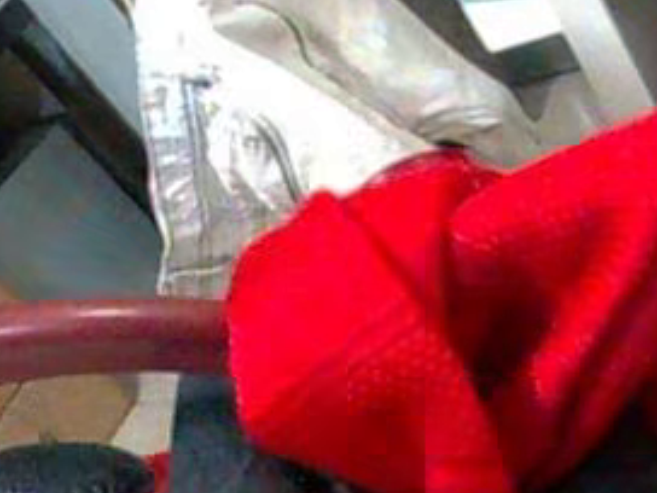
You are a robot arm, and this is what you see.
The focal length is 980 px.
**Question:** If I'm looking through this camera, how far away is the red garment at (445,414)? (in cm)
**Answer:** About 5.8 centimeters.

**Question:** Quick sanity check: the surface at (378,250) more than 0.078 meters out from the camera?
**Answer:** No

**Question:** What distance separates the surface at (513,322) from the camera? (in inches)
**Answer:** The surface at (513,322) sits about 2.5 inches away.

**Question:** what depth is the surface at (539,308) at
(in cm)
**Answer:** I'd say 6.4 centimeters.

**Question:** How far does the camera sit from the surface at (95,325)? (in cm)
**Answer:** Looks like 7.4 centimeters.

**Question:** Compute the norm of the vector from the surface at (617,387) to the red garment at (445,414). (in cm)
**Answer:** Estimated: 1.4 centimeters.

